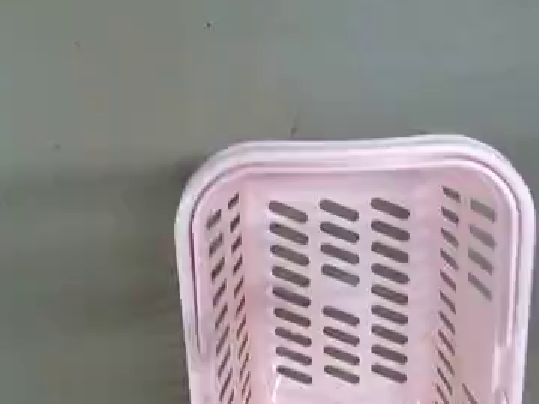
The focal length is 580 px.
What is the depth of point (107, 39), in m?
0.444
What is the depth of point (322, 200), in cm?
46.9
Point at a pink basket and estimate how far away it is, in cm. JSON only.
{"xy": [358, 272], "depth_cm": 48.3}
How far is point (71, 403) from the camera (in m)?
0.530
